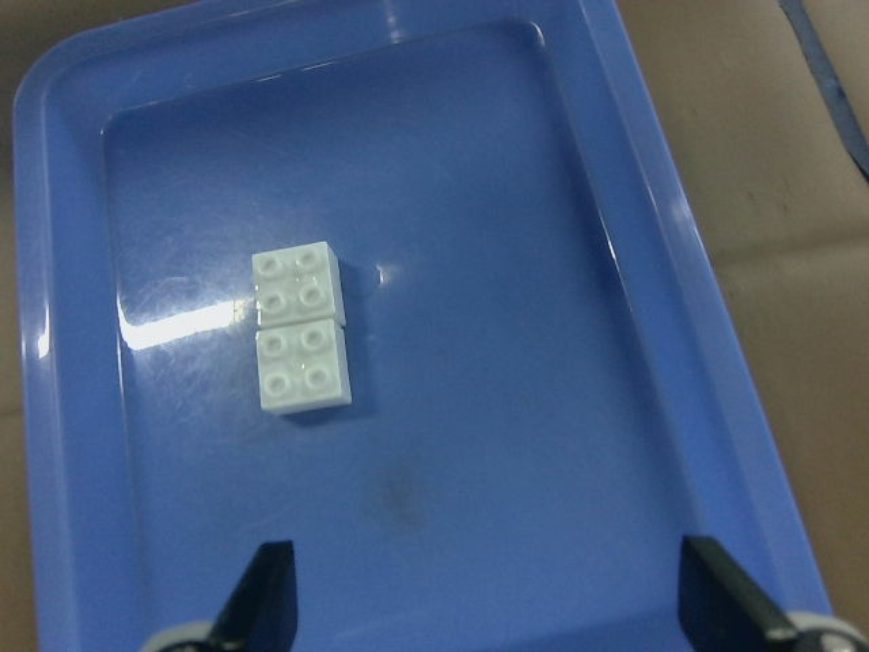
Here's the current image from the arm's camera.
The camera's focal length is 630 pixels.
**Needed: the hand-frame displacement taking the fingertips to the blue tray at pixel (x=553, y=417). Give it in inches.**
Right by 1.3 inches, up by 0.5 inches, forward by 3.7 inches.

